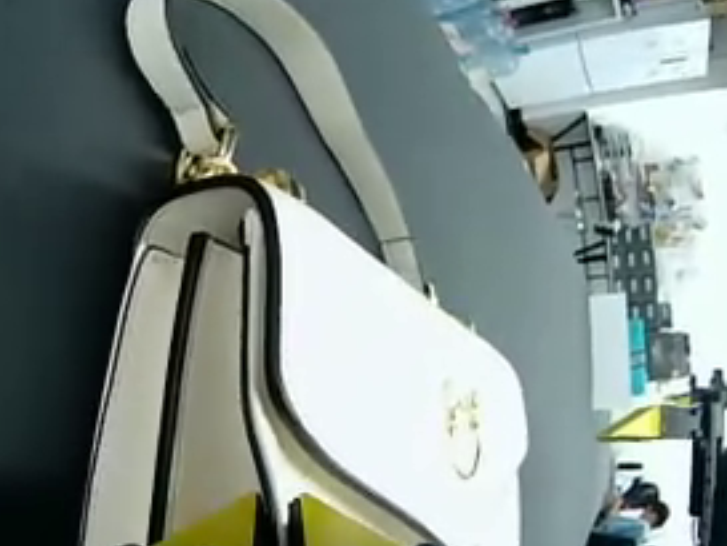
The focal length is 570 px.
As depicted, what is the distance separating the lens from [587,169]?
517.0 centimetres

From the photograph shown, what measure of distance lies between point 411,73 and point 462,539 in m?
0.29

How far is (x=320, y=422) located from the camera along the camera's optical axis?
11.4cm

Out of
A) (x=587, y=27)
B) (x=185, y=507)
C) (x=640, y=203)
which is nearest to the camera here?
(x=185, y=507)

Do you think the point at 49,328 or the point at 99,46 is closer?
the point at 49,328

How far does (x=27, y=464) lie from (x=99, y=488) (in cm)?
1.8

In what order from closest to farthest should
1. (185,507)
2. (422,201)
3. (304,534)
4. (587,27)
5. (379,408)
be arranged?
(304,534) < (185,507) < (379,408) < (422,201) < (587,27)

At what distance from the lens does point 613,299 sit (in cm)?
151.0

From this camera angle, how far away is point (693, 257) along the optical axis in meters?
4.78

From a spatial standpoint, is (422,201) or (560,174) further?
(560,174)

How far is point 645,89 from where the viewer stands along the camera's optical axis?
4.46 m

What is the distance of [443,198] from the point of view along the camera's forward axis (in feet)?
1.25

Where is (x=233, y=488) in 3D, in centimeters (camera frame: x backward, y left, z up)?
(-11.3, 2.7, -4.6)

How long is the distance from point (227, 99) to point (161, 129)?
3.7 centimetres

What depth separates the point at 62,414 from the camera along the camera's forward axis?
4.49 inches

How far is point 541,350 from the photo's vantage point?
680 millimetres

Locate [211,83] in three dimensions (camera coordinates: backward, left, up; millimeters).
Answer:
(-178, 49, 65)

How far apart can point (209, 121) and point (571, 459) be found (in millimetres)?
936

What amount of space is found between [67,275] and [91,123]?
0.04 metres

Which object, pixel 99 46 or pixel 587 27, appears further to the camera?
pixel 587 27

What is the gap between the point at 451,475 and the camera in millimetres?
162

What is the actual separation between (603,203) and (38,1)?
5485 millimetres

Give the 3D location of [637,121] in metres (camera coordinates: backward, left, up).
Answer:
(-4.823, -2.662, 1.449)
